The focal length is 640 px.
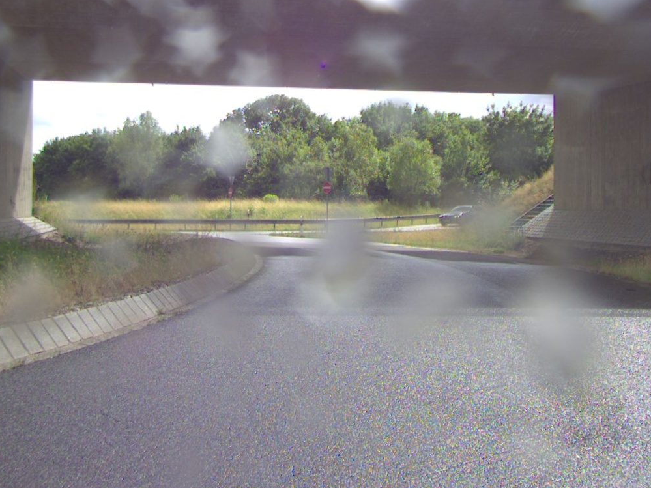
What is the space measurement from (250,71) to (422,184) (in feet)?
162

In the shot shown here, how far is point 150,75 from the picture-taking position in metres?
20.9

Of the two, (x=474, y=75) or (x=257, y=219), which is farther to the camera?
(x=257, y=219)

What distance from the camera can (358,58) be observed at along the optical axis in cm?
1876

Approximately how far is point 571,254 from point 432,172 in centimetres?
4145

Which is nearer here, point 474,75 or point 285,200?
point 474,75

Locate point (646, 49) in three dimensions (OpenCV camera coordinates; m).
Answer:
(8.49, -5.05, 18.02)

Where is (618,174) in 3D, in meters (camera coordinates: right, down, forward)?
(10.26, -2.43, 24.05)

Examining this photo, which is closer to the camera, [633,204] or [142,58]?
[142,58]

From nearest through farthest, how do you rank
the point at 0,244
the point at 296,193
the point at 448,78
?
the point at 0,244
the point at 448,78
the point at 296,193

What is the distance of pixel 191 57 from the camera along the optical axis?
17.9 metres

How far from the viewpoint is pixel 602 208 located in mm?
24443

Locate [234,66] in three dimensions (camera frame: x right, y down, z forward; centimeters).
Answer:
(-286, -536, 1966)

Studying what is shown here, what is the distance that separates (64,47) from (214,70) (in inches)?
208

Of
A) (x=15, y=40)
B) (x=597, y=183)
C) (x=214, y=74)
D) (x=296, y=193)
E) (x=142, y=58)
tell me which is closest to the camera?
(x=15, y=40)

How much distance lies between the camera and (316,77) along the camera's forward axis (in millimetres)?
22198

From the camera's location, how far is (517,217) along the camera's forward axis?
28751mm

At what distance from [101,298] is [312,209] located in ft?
153

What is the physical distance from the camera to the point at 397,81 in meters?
23.2

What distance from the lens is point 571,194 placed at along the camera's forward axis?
2660 cm

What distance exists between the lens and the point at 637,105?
23.1m

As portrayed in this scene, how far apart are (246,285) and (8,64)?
1347 centimetres

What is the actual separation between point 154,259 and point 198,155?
66605 millimetres
